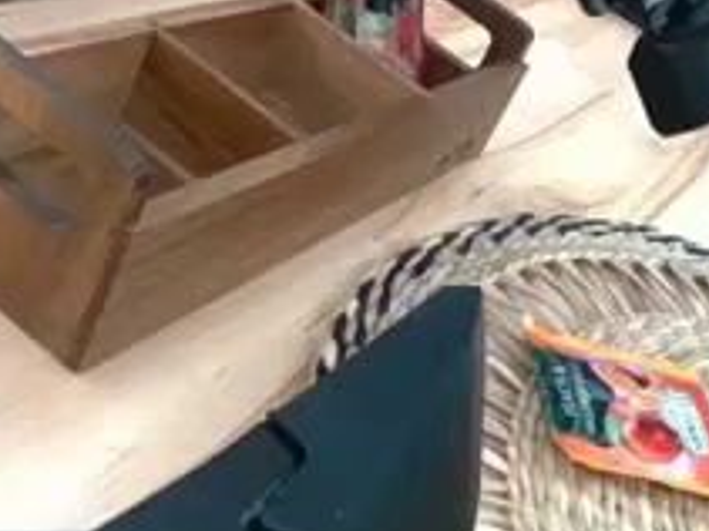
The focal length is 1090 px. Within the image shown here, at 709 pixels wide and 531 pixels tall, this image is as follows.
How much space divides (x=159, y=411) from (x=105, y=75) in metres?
0.112

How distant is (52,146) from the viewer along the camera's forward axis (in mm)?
285

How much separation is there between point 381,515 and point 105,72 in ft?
0.998

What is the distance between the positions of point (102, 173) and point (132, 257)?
26mm

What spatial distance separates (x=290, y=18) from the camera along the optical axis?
417mm

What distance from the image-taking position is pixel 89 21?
0.447m

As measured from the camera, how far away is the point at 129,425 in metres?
0.299

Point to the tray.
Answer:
[186,156]

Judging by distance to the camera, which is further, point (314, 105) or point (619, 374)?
point (314, 105)

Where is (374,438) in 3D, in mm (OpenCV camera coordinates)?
(2, 11, 75)

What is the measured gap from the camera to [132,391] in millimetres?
308

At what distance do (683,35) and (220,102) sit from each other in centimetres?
15.4

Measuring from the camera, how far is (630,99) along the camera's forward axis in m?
0.620

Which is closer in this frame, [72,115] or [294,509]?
[294,509]

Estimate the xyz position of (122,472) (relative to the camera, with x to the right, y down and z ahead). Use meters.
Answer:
(-0.055, 0.050, 0.287)

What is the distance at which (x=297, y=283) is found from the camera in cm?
37.0

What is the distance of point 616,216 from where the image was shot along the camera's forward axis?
0.498 metres

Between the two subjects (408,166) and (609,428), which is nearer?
(609,428)
